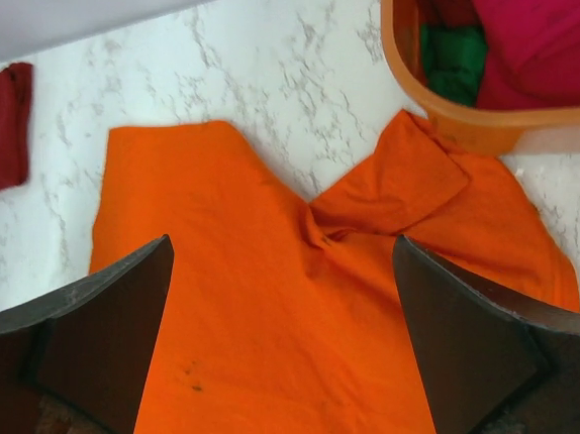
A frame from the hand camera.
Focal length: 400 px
**Question:** In a 1x2 grid whose cells are indexed by decreasing x, which cell contains the orange plastic basket at column 558, row 130, column 1 or column 0?
a. column 0
b. column 1
**Answer:** a. column 0

**Question:** Scanning sideways across the image, starting from which edge, left or right, would the orange plastic basket at column 558, row 130 turn up sooner?
a. left
b. right
**Answer:** b. right

